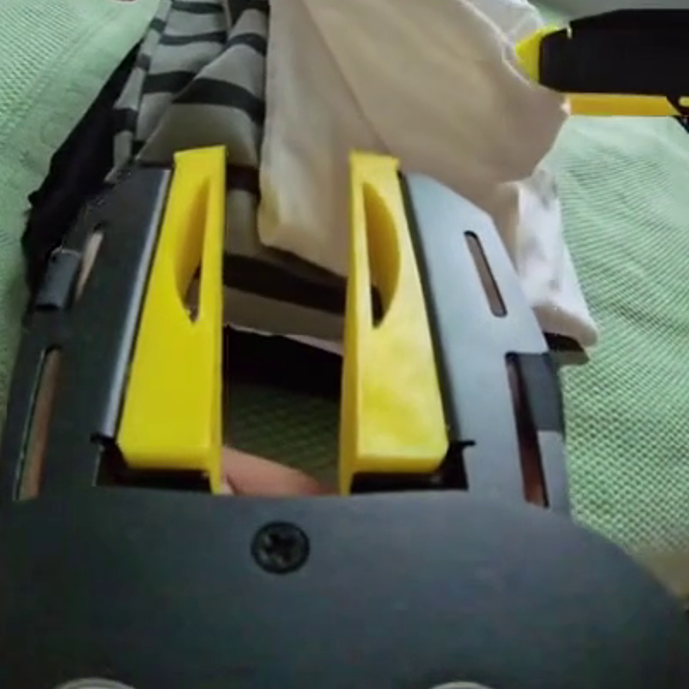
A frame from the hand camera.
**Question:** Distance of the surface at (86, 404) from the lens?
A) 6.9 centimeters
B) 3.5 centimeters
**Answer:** A

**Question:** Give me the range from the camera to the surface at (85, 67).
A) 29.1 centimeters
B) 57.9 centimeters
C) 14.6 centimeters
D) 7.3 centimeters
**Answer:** A

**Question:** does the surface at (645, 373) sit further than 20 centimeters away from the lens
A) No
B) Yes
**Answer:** B

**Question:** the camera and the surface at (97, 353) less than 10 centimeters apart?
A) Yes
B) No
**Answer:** A

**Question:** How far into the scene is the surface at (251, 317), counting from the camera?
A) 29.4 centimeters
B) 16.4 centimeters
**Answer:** B

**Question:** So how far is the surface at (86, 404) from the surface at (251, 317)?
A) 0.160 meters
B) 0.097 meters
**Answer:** B

